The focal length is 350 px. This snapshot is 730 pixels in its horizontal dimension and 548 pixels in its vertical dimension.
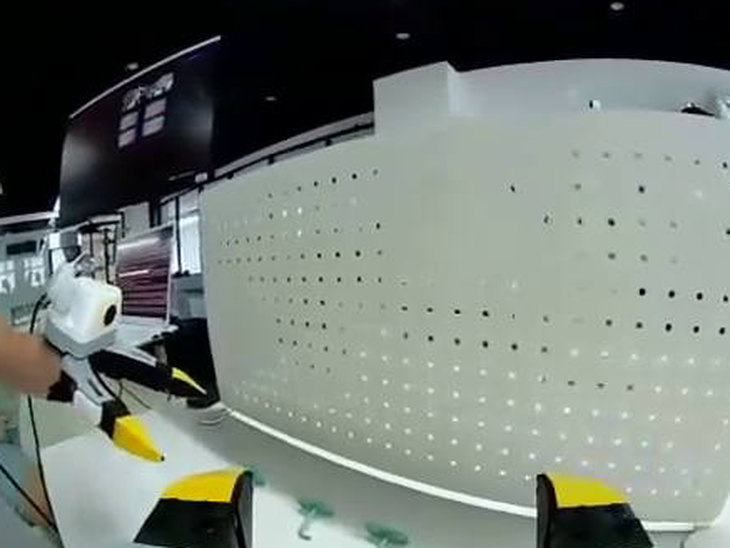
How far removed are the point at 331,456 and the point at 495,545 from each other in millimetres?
236

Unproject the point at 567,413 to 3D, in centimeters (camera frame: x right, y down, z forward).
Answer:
(16.8, 11.4, 24.3)

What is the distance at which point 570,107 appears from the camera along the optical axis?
7.082 feet

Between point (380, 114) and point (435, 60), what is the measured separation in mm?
697

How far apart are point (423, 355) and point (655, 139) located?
278mm

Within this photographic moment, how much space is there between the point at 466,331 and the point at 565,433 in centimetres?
12.8

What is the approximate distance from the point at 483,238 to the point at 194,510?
10.50 inches

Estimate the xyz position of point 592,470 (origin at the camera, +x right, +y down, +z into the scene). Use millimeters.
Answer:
(200, 169, 228)

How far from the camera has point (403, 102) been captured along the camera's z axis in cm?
280.4

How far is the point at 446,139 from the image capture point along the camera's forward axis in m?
0.285

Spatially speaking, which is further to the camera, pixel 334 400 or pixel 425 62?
pixel 425 62

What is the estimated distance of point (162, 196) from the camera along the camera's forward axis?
2.238 feet

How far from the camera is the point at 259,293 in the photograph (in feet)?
1.469

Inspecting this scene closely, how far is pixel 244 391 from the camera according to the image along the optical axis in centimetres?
50.3

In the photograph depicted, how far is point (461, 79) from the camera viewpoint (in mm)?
2669

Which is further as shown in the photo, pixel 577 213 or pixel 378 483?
pixel 378 483

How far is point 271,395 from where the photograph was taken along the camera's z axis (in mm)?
462

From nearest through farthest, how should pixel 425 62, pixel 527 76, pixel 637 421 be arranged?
pixel 637 421
pixel 527 76
pixel 425 62

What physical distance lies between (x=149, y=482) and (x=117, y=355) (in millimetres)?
179

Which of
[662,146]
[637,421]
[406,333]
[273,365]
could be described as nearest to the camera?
[662,146]

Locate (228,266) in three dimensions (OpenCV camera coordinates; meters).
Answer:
(-0.199, -0.014, 0.487)

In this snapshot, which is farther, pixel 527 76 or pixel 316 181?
pixel 527 76

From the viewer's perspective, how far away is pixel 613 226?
0.214 meters
